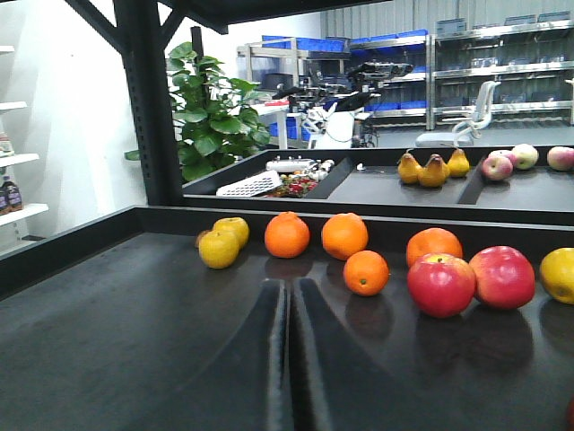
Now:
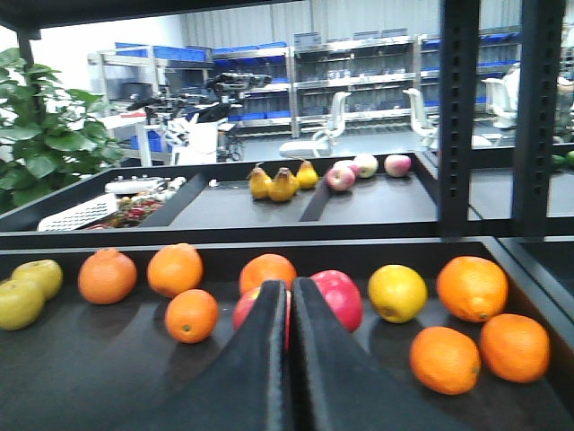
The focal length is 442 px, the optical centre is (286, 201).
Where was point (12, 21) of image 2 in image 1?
[206, 17]
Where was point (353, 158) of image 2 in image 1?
[511, 148]
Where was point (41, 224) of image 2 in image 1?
[218, 192]
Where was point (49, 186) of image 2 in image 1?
[210, 164]
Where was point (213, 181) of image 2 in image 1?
[360, 165]
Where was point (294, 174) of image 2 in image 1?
[446, 161]
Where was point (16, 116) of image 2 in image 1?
[186, 102]
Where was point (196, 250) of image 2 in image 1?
[363, 221]
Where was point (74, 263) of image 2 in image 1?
[258, 222]
